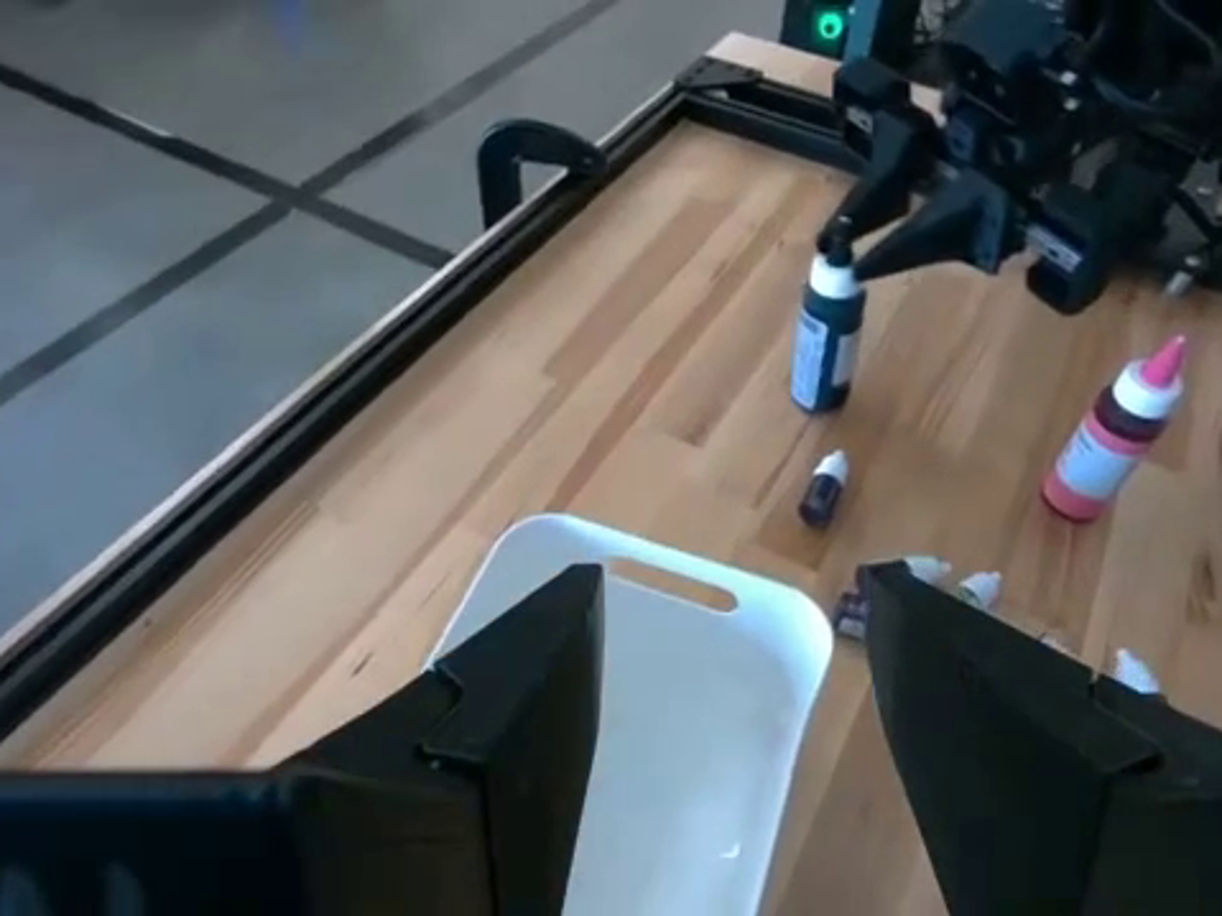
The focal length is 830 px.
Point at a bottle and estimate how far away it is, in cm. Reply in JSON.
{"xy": [1136, 404], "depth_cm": 40.3}
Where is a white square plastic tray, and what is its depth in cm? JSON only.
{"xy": [710, 674], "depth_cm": 38.7}
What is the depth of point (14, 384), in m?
1.684
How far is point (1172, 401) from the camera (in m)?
0.400
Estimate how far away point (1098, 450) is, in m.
0.431
